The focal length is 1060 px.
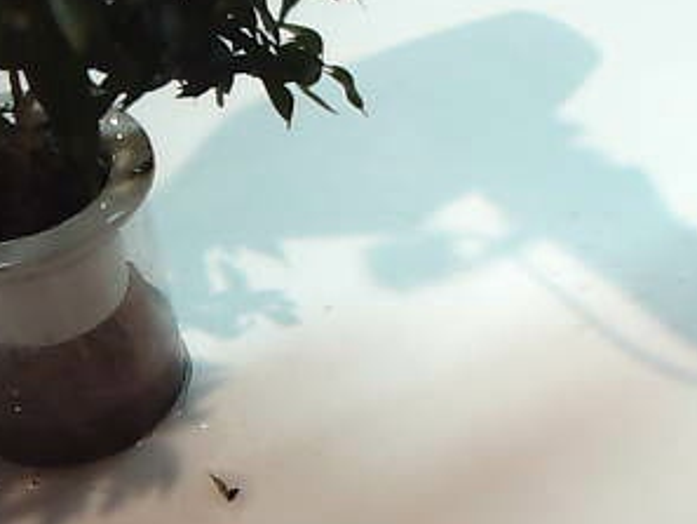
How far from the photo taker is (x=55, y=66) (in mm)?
378

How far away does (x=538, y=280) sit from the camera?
591 millimetres

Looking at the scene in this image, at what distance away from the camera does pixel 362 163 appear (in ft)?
2.185

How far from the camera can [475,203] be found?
2.092 ft

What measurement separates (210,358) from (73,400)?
0.265 feet

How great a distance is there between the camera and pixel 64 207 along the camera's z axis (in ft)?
1.532

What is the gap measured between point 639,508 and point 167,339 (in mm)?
239

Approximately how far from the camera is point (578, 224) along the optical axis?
0.621 meters

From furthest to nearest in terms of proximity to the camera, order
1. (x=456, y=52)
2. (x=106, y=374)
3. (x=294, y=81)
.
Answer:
(x=456, y=52) > (x=106, y=374) > (x=294, y=81)

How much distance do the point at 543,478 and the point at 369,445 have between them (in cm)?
8.5

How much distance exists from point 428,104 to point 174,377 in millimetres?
265

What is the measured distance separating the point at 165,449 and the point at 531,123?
1.027ft

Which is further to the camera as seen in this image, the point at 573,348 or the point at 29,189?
the point at 573,348

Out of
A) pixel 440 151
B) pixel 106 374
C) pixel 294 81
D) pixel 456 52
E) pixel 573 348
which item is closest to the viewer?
pixel 294 81

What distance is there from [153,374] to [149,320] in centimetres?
2.7

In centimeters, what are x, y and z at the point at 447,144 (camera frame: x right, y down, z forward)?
(6.2, -7.5, 67.5)

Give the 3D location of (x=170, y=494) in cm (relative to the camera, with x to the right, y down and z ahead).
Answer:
(-7.9, 10.6, 51.4)

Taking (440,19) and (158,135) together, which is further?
(440,19)

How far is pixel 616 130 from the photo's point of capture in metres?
0.678

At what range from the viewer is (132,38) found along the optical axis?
38.3 cm

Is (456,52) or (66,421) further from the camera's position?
(456,52)

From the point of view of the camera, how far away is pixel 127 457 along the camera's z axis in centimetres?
52.8

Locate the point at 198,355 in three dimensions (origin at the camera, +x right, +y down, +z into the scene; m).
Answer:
(-0.075, 0.048, 0.568)
